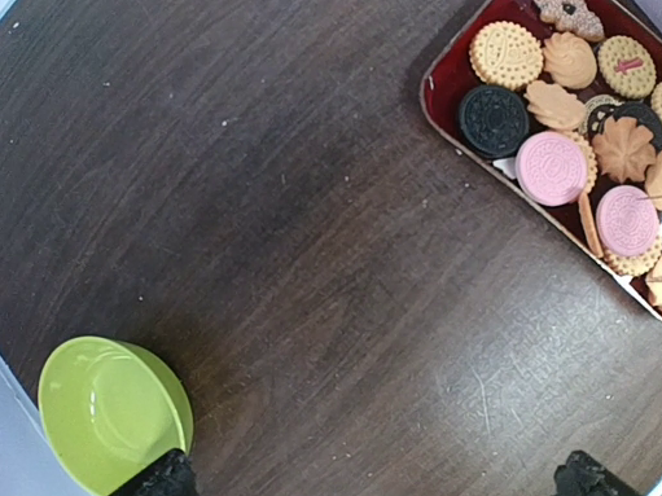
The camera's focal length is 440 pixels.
Report the depth value at the spot at 450,8. Give it in cm. Roughly is fine. -> approx. 26 cm
How far away from the viewer does the spot at 262,288 sit, in cm? Roughly is fine. -> approx. 27 cm
The spot at 241,179 is how far from the camera, in cm? Roughly is fine. -> approx. 27 cm
I'd like the distance from the camera to the spot at 232,474. Give it in cm. Roughly is fine. -> approx. 27 cm
